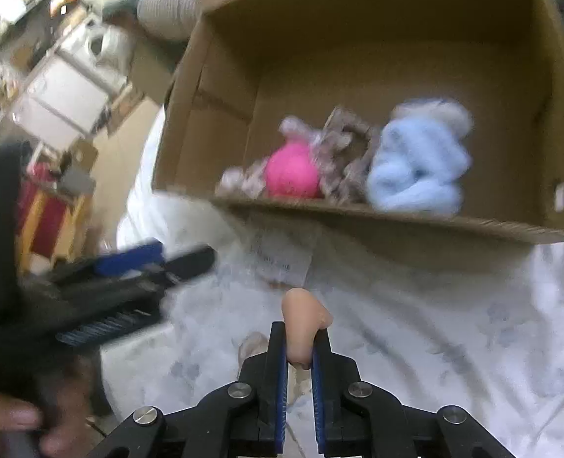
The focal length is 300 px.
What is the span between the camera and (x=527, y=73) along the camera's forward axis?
6.35 inches

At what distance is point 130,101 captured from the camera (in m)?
2.071

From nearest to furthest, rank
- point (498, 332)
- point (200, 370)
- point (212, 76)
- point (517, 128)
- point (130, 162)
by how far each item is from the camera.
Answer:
1. point (498, 332)
2. point (517, 128)
3. point (200, 370)
4. point (212, 76)
5. point (130, 162)

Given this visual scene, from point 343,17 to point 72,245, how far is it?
4.177ft

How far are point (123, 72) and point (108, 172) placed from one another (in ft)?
3.584

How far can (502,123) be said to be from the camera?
7.00 inches

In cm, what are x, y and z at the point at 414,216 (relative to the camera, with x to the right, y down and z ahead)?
(5.8, -0.6, 12.5)

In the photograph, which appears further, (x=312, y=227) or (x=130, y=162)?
(x=130, y=162)

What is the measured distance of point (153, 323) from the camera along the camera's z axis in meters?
0.126

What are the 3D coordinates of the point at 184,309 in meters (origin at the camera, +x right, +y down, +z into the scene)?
(-0.094, 0.075, 0.272)

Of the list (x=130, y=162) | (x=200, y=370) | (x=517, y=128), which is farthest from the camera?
(x=130, y=162)

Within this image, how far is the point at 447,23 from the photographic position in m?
0.182

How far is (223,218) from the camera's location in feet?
0.962

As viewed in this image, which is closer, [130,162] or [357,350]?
[357,350]

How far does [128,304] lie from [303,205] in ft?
0.333

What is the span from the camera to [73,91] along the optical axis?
78.03 inches

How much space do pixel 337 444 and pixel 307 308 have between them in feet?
0.209

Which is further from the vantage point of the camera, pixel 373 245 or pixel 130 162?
pixel 130 162

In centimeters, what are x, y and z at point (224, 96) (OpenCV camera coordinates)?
(-5.8, -13.2, 27.6)

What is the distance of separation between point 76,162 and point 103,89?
3.390 ft

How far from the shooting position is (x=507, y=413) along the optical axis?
0.121 m

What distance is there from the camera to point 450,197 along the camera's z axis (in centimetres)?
15.8

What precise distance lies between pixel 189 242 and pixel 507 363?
295 mm
